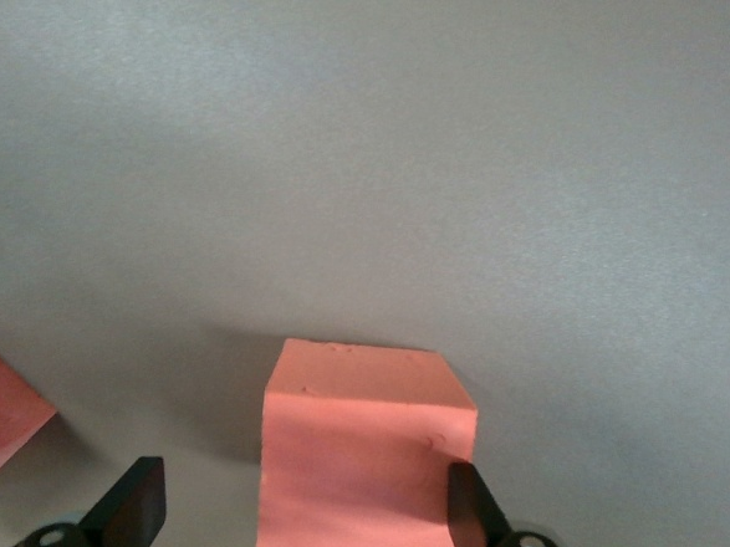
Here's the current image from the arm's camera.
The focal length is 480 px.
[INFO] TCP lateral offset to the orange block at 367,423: right 0.019 m
